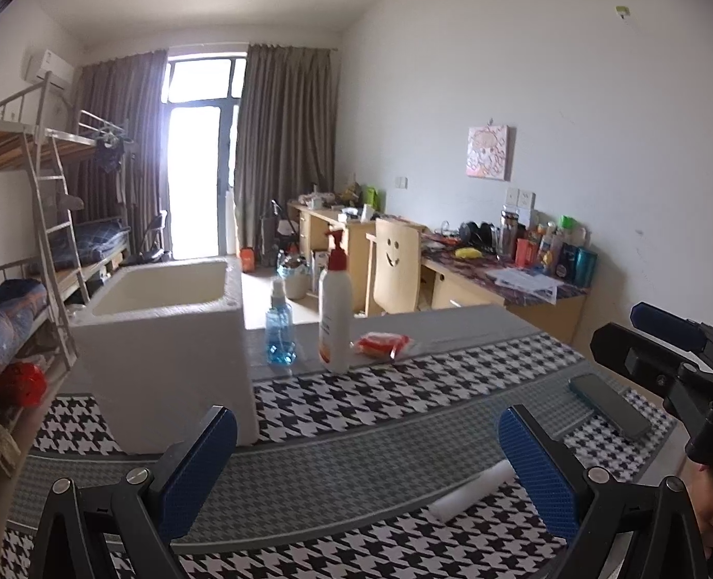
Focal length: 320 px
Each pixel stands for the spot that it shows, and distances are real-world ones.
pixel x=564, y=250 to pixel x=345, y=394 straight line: 3.8 feet
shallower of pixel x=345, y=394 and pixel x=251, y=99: Pixel x=345, y=394
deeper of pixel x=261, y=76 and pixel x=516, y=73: Pixel x=261, y=76
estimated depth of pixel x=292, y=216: 11.3 feet
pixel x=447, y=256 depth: 4.1 feet
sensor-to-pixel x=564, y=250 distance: 3.6 feet
